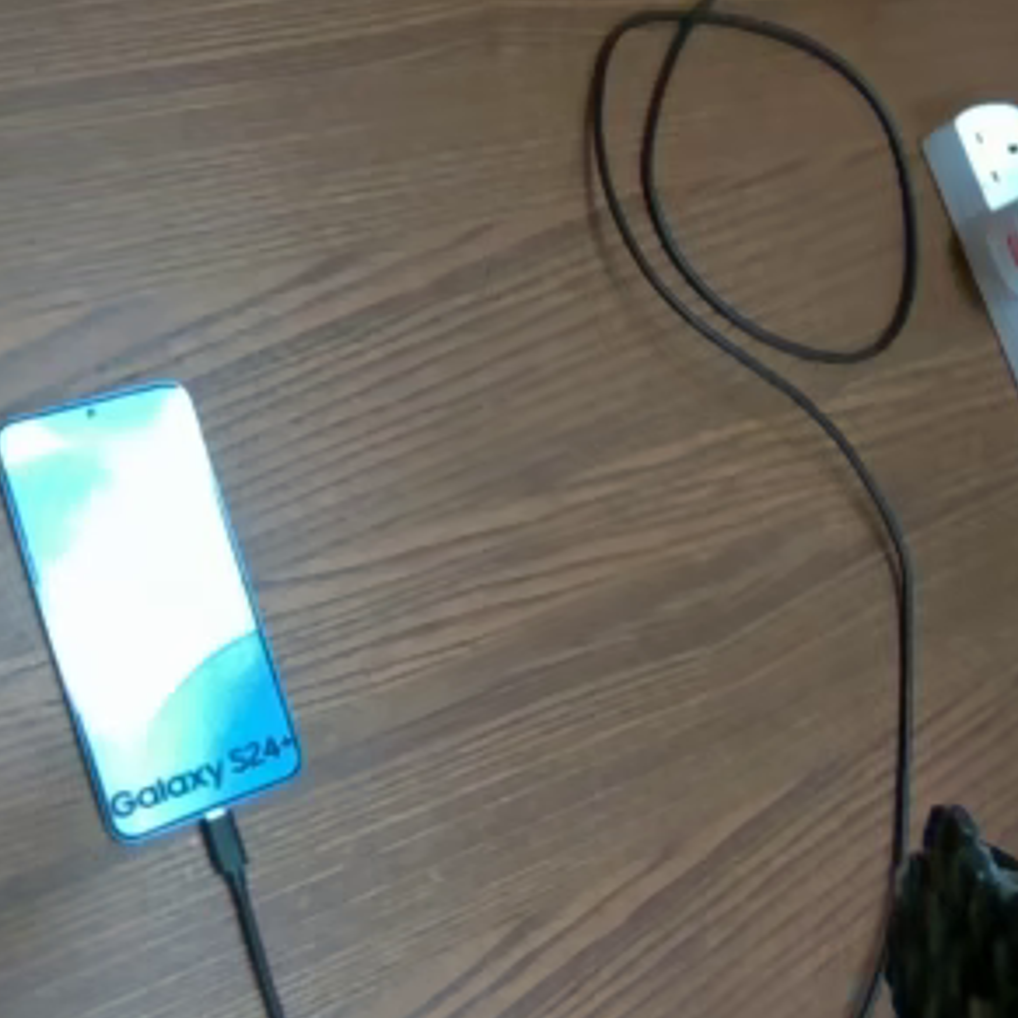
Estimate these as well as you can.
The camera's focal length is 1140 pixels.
Q: Does the phone at column 127, row 540 measure less than 0.1 m from side to side?
A: yep
Q: What's the biggest dimension of the phone at column 127, row 540?
A: 0.156 m
